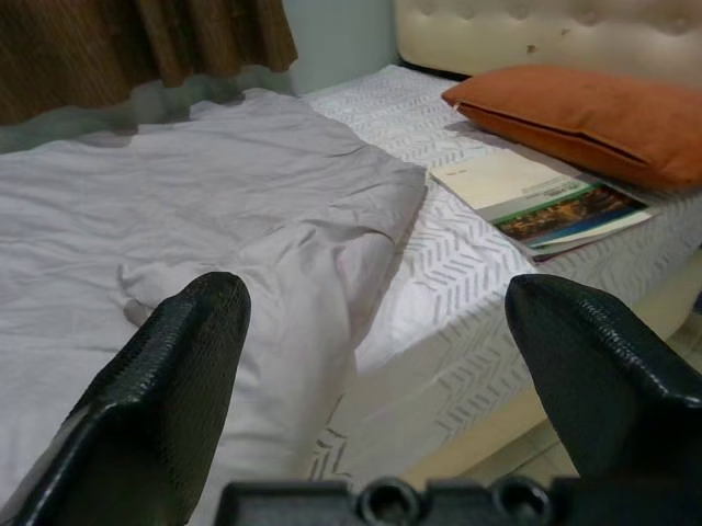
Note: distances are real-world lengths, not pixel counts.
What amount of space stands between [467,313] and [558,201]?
0.255m

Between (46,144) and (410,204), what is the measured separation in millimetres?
886

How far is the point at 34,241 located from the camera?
0.688 meters

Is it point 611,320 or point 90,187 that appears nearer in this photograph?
point 611,320

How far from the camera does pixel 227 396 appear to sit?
0.089 metres

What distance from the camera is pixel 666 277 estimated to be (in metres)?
0.697

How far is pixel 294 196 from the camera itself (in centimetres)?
71.8

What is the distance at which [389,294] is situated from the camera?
512mm

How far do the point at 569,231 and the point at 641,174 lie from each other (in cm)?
12.0

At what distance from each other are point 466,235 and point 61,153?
34.89 inches

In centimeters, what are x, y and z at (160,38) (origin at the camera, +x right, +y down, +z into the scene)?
(-40.9, -47.3, 94.4)

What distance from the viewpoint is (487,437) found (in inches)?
24.64

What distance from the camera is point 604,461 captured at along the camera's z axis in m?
0.068

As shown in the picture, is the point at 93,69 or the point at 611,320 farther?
the point at 93,69

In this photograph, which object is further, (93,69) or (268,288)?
(93,69)

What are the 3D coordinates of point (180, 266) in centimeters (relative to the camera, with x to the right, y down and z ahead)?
(-18.9, 0.9, 49.0)

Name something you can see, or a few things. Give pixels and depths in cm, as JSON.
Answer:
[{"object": "book", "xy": [538, 202], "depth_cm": 63.6}]

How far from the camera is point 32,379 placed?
1.455 ft
